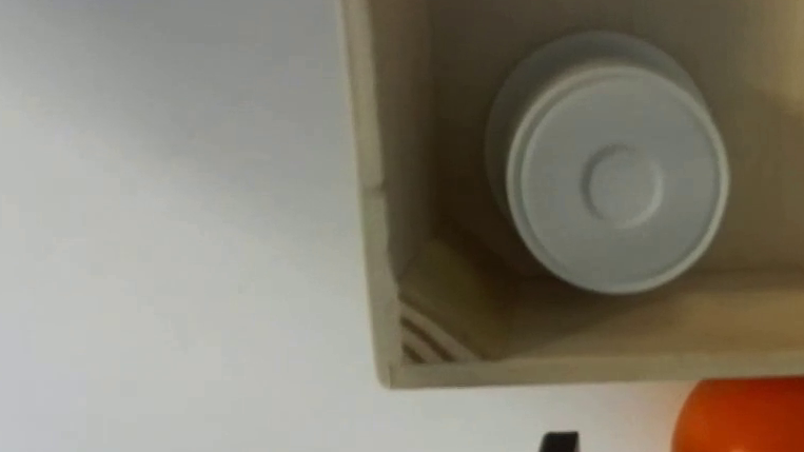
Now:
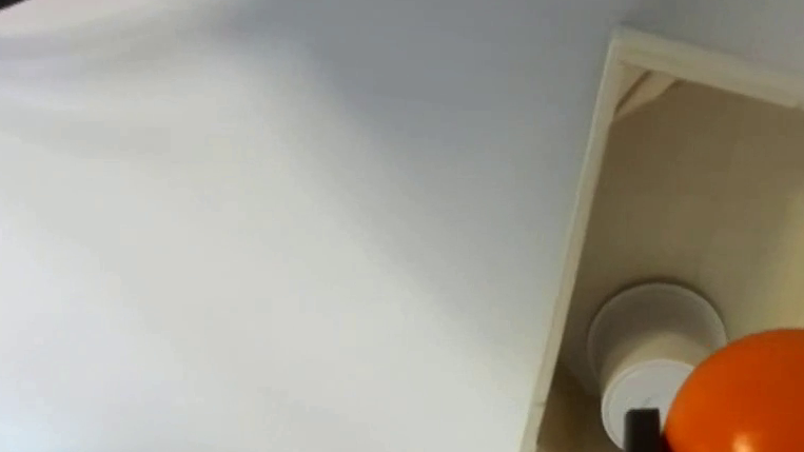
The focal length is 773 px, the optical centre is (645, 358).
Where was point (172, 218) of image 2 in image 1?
out of view
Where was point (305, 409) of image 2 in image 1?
out of view
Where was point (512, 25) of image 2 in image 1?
out of view
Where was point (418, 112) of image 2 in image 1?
out of view
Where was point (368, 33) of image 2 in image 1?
out of view
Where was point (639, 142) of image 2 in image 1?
out of view
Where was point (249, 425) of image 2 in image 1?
out of view
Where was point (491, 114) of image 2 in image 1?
out of view
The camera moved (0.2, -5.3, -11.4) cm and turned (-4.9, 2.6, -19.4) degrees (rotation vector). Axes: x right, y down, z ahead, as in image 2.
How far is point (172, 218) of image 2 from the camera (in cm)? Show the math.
In image 1: out of view, so can't triangulate
Estimated depth ~ 25.5 cm
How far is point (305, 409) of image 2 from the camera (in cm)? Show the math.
In image 1: out of view, so can't triangulate
Estimated depth ~ 29.1 cm
